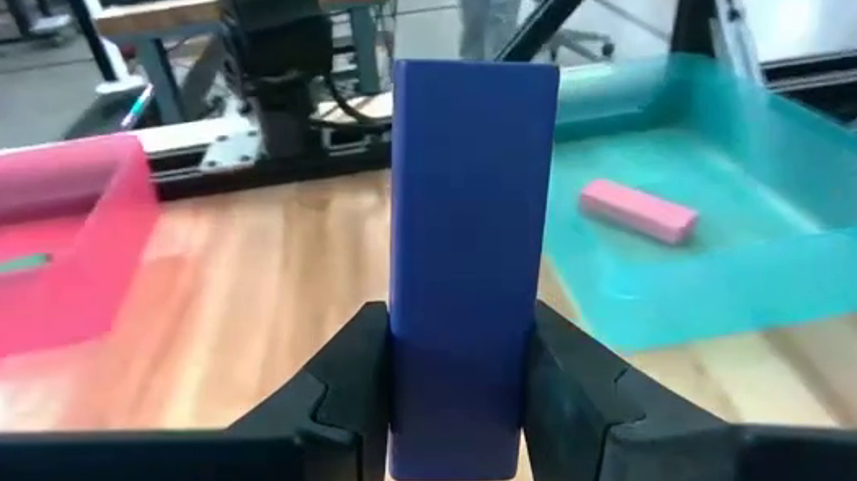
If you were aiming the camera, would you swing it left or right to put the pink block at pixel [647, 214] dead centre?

Right.

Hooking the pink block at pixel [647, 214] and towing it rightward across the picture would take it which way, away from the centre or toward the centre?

Away from the centre.

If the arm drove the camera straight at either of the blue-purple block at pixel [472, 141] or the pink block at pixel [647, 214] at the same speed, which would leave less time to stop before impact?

The blue-purple block.

